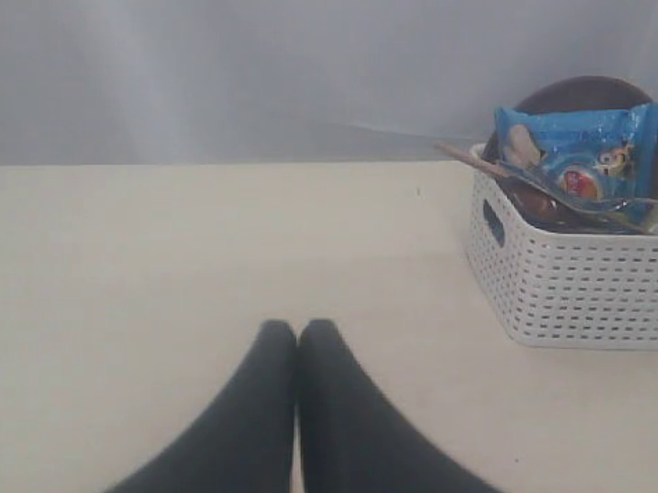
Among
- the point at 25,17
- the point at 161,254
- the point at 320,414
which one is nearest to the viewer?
the point at 320,414

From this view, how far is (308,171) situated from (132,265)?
23.1 centimetres

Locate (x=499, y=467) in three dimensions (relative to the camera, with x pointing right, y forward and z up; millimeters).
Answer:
(90, 379, -117)

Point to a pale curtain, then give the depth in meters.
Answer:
(279, 24), 0.779 meters

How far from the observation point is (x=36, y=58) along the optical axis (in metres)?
0.76

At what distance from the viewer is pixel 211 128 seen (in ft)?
2.72

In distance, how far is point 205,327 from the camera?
46.3 centimetres

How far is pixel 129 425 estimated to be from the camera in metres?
0.39

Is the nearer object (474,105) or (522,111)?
(522,111)

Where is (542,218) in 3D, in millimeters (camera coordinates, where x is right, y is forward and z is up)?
(143, 466, 20)

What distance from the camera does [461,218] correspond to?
623 mm

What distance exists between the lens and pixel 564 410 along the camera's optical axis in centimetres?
41.8

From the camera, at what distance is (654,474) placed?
1.252 feet

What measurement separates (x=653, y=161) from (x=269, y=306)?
0.29m

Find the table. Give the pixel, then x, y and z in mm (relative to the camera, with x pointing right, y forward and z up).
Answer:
[71, 301], at (-183, 482, -39)

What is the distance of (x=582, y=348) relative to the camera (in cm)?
46.9

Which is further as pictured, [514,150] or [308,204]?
[308,204]

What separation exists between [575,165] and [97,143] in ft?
1.87

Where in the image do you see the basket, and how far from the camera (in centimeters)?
(610,280), 43.6 centimeters

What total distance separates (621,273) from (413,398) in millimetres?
150
